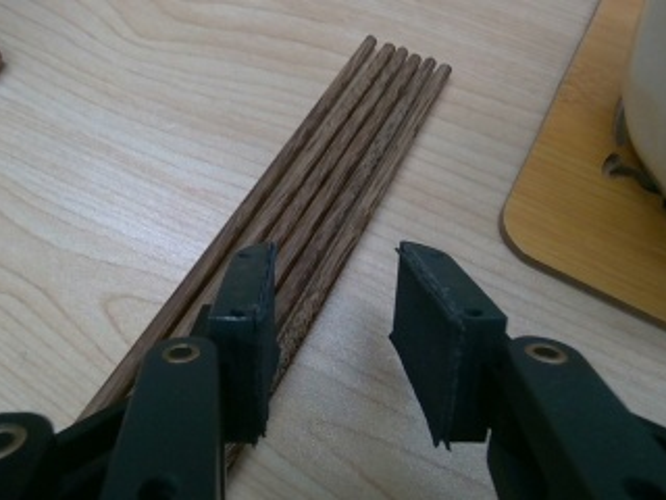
**Find the depth of the coaster located at x=587, y=219.
[A] 14.1 centimeters [B] 26.3 centimeters**
[A]

**The point at x=467, y=471 — depth?
[A] 11.5 centimeters [B] 24.2 centimeters**
[A]

**Which is closest to the camera between the point at x=267, y=323 and the point at x=109, y=217?
[A] the point at x=267, y=323 [B] the point at x=109, y=217**
[A]

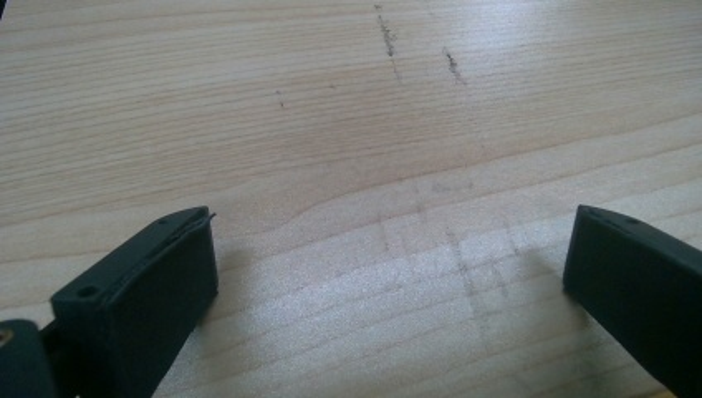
**Find the depth of the point at x=192, y=20.
[A] 14.6 centimeters [B] 7.2 centimeters**
[A]

**The point at x=156, y=32 — depth?
[A] 28.3 centimeters [B] 14.3 centimeters**
[B]

**Which is closest to the camera between the table located at x=331, y=100 and the point at x=201, y=284?
[A] the point at x=201, y=284 [B] the table located at x=331, y=100**
[A]

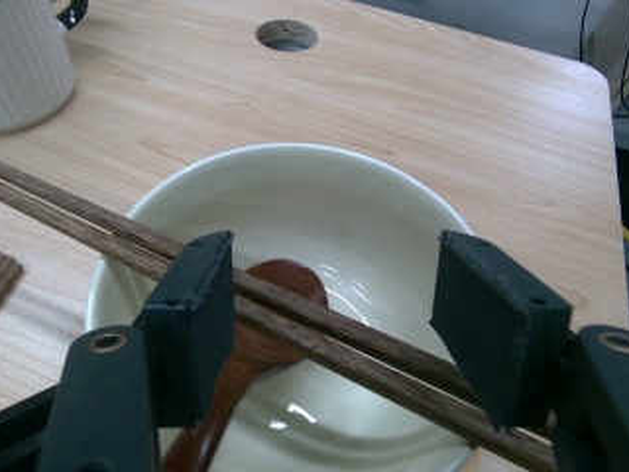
**Find the depth of the point at x=541, y=134.
[A] 52.0 centimeters [B] 29.3 centimeters [C] 9.3 centimeters [D] 16.5 centimeters**
[B]

**The small bowl located at x=297, y=211 — depth?
[A] 12.1 centimeters [B] 17.6 centimeters [C] 8.3 centimeters [D] 25.6 centimeters**
[B]

**Which is closest to the camera between the point at x=128, y=59 and the dark wooden spoon located at x=242, y=370?
[A] the dark wooden spoon located at x=242, y=370 [B] the point at x=128, y=59**
[A]

